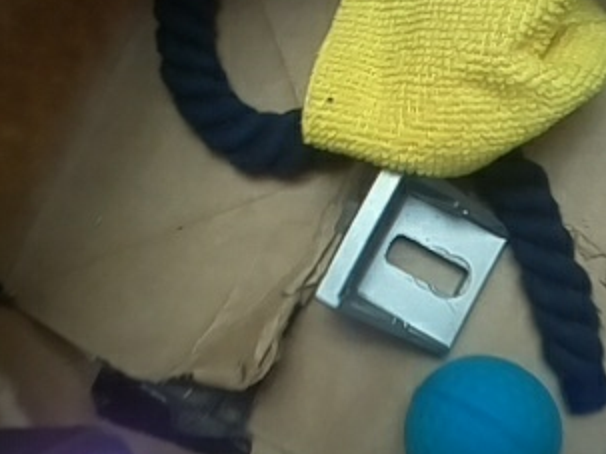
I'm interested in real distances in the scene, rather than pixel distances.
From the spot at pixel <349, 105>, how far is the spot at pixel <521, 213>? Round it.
6 cm
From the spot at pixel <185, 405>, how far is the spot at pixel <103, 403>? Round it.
2 cm
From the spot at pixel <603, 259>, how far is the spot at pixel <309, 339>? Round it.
9 cm
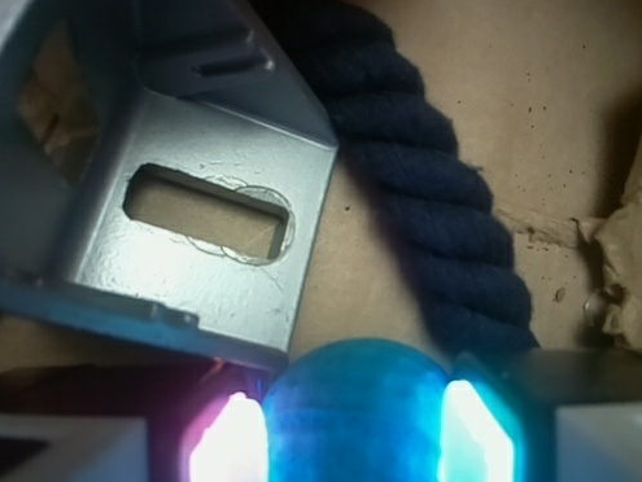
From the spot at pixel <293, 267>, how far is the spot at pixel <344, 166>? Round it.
2 cm
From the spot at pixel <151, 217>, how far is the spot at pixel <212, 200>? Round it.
1 cm
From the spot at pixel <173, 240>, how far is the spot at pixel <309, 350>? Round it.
3 cm
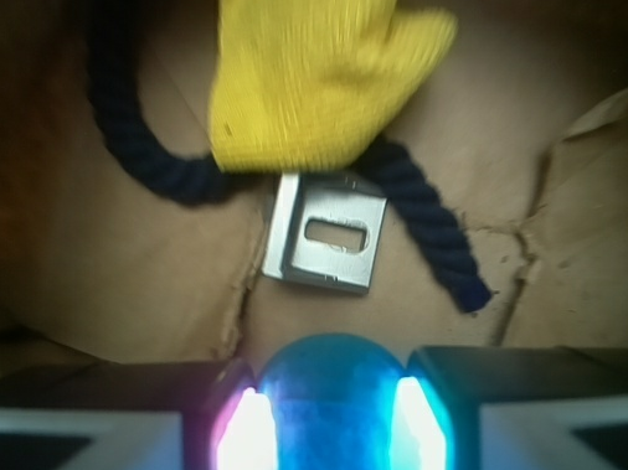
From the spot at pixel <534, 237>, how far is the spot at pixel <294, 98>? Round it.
11 cm
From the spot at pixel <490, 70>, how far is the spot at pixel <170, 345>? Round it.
17 cm
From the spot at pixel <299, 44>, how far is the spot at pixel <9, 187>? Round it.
13 cm
